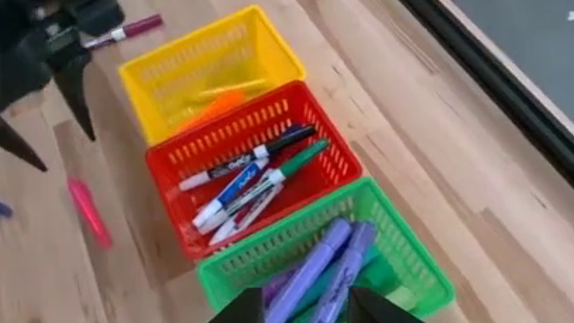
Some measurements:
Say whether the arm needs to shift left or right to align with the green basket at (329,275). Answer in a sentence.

To center on the green basket at (329,275), the arm must translate right.

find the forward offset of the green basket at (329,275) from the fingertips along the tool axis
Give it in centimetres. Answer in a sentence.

Along the tool axis, the green basket at (329,275) sits beyond the tool tip by 22.5 cm.

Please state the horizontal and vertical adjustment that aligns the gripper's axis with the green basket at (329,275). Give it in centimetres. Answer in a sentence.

It's 3.8 cm right and 10.7 cm down in the gripper's frame.

